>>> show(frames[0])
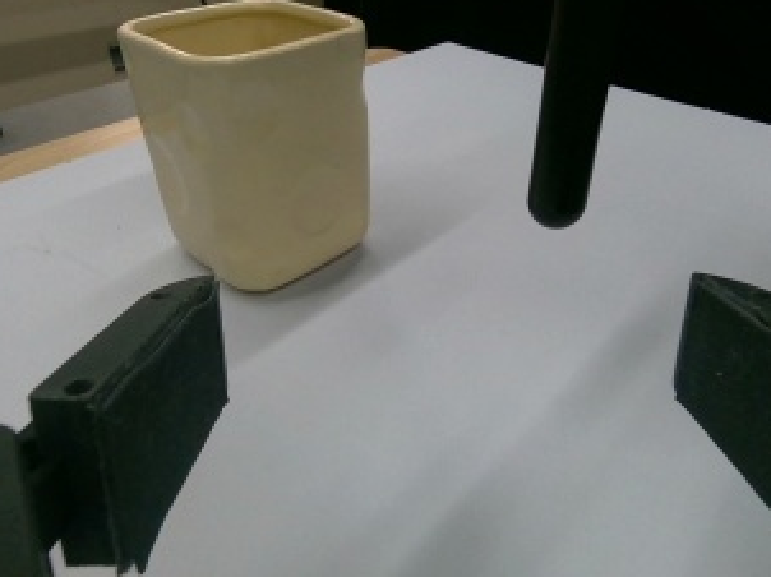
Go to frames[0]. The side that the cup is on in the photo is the left.
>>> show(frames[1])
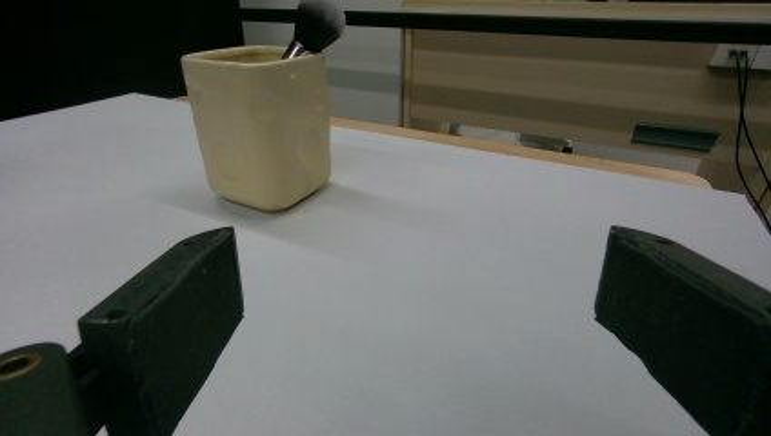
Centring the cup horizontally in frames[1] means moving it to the right.
